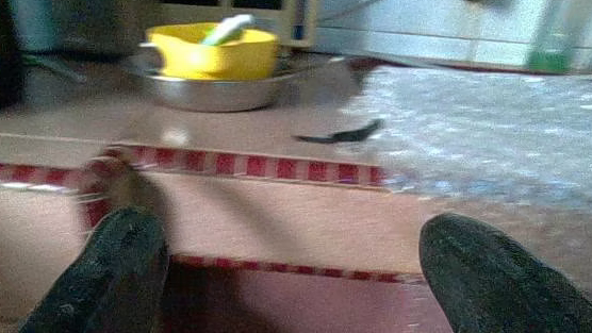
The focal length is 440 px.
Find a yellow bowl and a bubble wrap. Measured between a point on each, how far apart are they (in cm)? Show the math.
Yellow bowl: at (246, 57), depth: about 35.3 cm
Bubble wrap: at (506, 137), depth: about 28.9 cm
Gap in the image plane: about 19.4 cm
Depth gap = 35.3 - 28.9 = 6.4 cm
Straight-line distance = sqrt(gap in the image plane^2 + depth gap^2) = sqrt(19.4^2 + 6.4^2) = 20.4 cm
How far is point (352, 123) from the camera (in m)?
0.333
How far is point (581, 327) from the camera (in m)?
0.061
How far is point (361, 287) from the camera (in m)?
0.336
